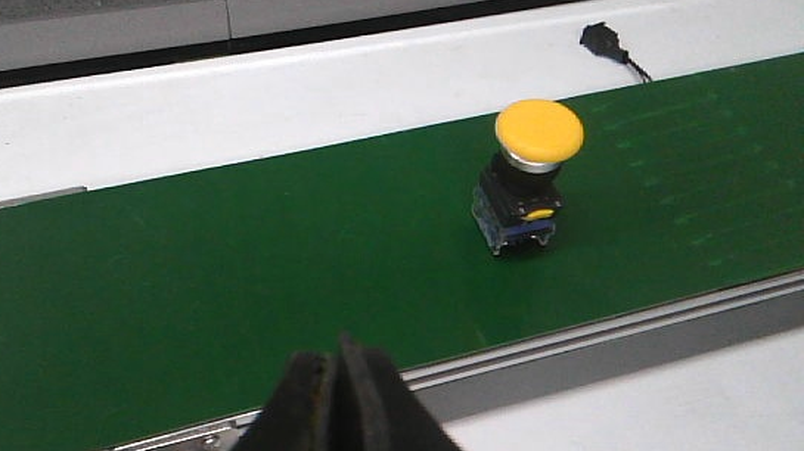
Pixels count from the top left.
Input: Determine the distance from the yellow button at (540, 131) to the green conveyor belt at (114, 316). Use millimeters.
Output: About 212 millimeters
